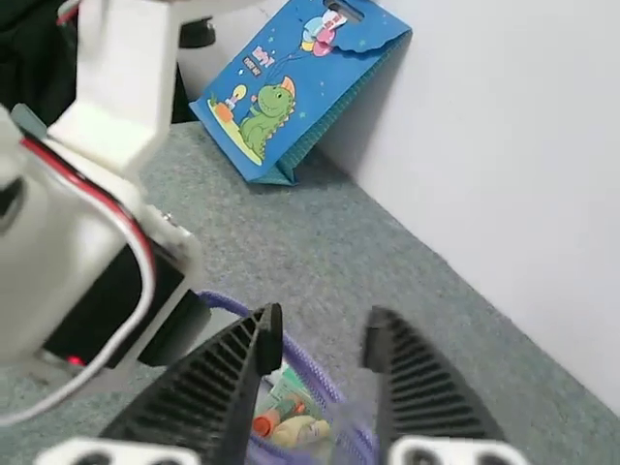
what depth is the surface at [604, 316] at
(in centimetres) Answer: 41.5
Let me know the depth of the surface at [270, 176]. (in centimetres) Answer: 52.2
how far away is the surface at [486, 61] from the surface at [412, 214]
(in centimetres) Answer: 19.5
Which of these is closer to the viewer: the surface at [332, 137] or the surface at [590, 340]? Answer: surface at [590, 340]
Has the surface at [486, 61] got more than 60 cm of space between it and the camera? Answer: no
